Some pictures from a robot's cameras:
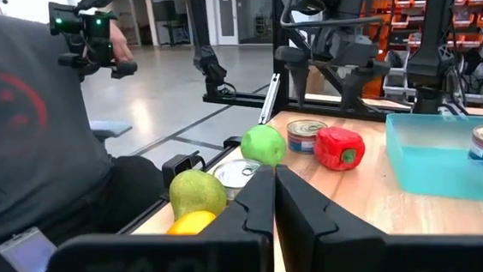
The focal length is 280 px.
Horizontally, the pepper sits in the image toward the right.
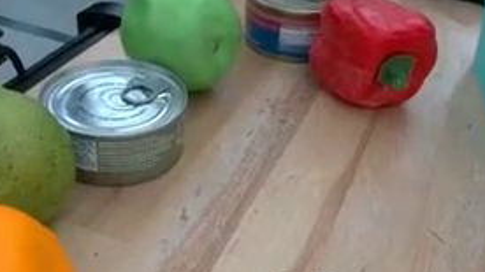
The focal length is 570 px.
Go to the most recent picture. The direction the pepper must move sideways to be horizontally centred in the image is left.
